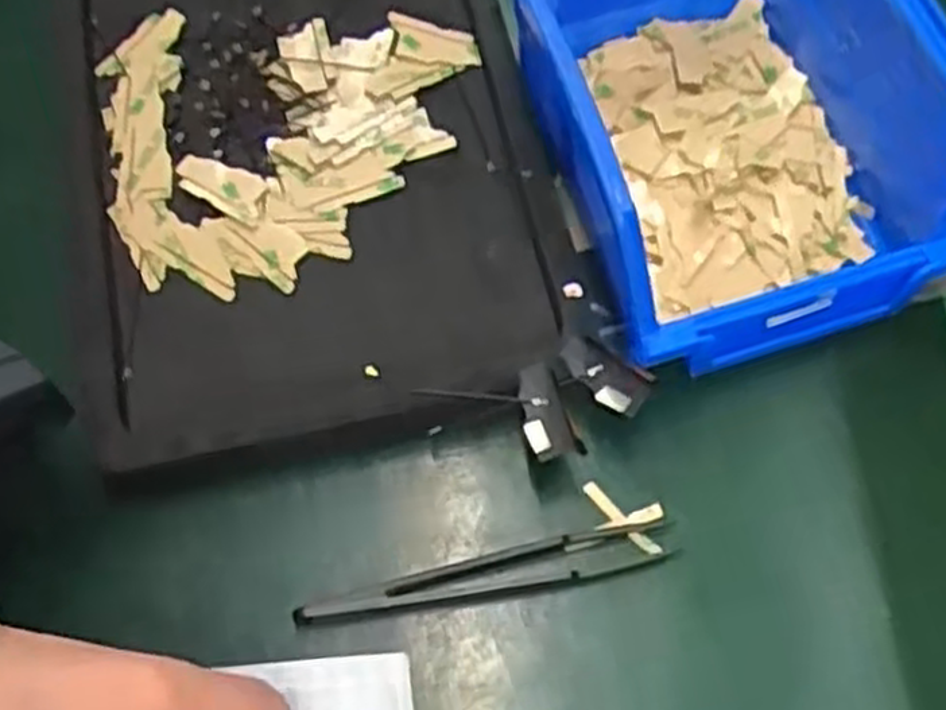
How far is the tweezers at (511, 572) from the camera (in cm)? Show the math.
Opposite edges: (295, 621), (663, 540)
Real size parallel to the image plane ≈ 11.0 cm
Size in the image = √((663 − 295)² + (621 − 540)²) = 377 px
Focal length ≈ 1000 px
Depth = focal length × real size / size in the image = 1000 × 11.0 / 377 = 29.2 cm
